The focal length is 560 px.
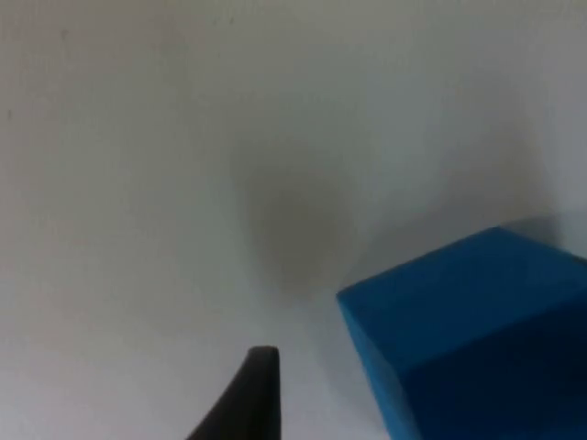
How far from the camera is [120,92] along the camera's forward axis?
0.448 ft

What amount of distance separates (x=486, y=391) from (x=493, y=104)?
0.080 metres

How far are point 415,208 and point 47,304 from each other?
9.9cm

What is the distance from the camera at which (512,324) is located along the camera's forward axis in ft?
0.356

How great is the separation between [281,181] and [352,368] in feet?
0.186

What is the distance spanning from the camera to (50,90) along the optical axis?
0.134 m

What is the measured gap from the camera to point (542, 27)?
0.498ft

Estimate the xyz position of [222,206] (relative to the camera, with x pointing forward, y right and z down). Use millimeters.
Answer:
(145, -19, -6)

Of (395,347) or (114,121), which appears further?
(114,121)

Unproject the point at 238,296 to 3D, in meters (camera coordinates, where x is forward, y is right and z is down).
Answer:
(0.149, -0.016, 0.018)

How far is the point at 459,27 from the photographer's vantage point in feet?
0.485

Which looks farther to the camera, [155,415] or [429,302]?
[155,415]

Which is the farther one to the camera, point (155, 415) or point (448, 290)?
point (155, 415)

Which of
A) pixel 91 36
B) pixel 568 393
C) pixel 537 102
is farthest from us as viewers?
pixel 537 102

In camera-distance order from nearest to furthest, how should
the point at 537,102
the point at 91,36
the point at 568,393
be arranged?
1. the point at 568,393
2. the point at 91,36
3. the point at 537,102

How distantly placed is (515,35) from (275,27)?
6.4 centimetres

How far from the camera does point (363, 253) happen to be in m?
0.153

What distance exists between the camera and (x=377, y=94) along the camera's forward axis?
147 millimetres

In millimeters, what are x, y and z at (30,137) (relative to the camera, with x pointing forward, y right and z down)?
(135, -63, -22)

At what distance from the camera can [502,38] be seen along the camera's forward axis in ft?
0.493

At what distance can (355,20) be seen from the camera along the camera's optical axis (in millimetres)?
143

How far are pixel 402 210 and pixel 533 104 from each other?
46mm

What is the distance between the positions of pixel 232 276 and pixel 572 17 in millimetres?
115
